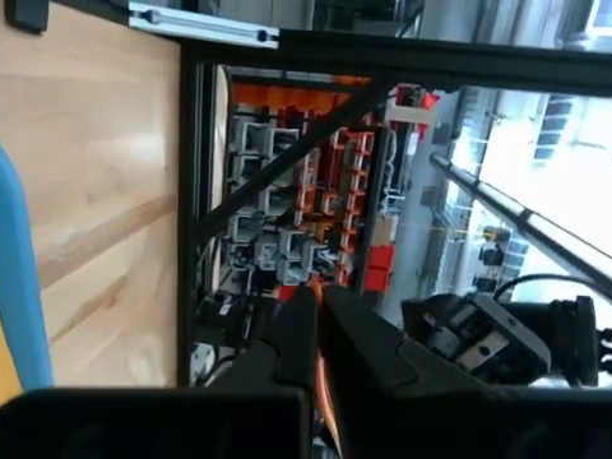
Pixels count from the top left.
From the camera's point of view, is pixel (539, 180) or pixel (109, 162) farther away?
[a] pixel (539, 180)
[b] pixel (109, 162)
a
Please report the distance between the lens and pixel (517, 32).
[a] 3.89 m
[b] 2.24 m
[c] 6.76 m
a
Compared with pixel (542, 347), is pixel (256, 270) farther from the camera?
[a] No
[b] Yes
b
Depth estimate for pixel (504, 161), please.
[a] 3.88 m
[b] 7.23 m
a
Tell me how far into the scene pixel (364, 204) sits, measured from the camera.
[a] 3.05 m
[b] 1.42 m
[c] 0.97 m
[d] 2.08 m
d
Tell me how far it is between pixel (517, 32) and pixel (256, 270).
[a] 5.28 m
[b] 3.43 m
b
